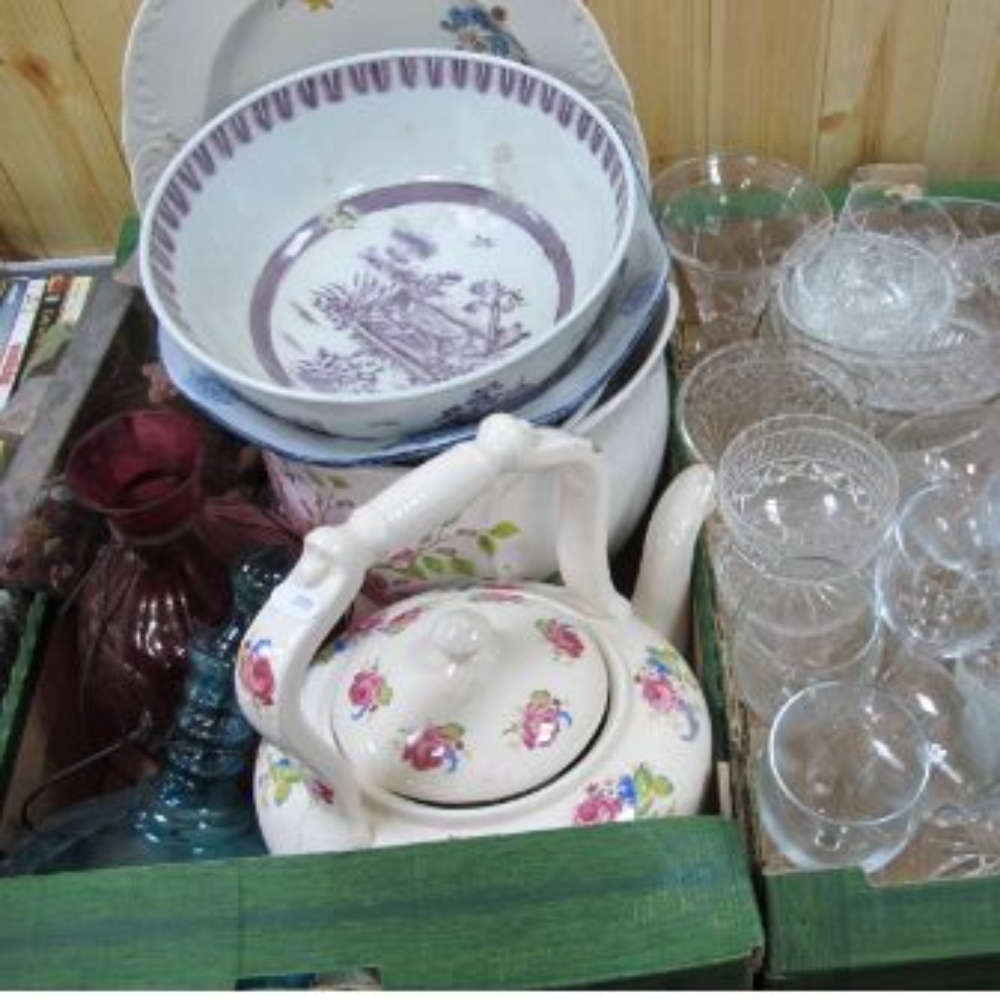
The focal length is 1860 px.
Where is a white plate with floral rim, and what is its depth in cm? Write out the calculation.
Location: (343, 19)
Endpoints: (129, 49), (593, 19)
Size in pixels = √((593 − 129)² + (49 − 19)²) = 465 px
Physical size ≈ 28.8 cm
Distance from the camera = focal length × physical size ÷ size in pixels = 1860 × 28.8 ÷ 465 = 115.2 cm
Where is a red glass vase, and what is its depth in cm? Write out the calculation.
Location: (144, 572)
Endpoints: (135, 730), (150, 412)
Size in pixels = √((150 − 135)² + (730 − 412)²) = 318 px
Physical size ≈ 19.8 cm
Distance from the camera = focal length × physical size ÷ size in pixels = 1860 × 19.8 ÷ 318 = 115.8 cm
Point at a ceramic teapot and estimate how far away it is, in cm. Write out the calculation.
Location: (477, 674)
Endpoints: (263, 745), (686, 602)
Size in pixels = √((686 − 263)² + (745 − 602)²) = 447 px
Physical size ≈ 23.8 cm
Distance from the camera = focal length × physical size ÷ size in pixels = 1860 × 23.8 ÷ 447 = 99.0 cm
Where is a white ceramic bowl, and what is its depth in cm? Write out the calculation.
Location: (391, 239)
Endpoints: (147, 287), (635, 191)
Size in pixels = √((635 − 147)² + (287 − 191)²) = 497 px
Physical size ≈ 31.2 cm
Distance from the camera = focal length × physical size ÷ size in pixels = 1860 × 31.2 ÷ 497 = 116.8 cm
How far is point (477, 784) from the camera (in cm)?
98.1
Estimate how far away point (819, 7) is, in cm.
125.0
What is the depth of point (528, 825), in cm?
98.1
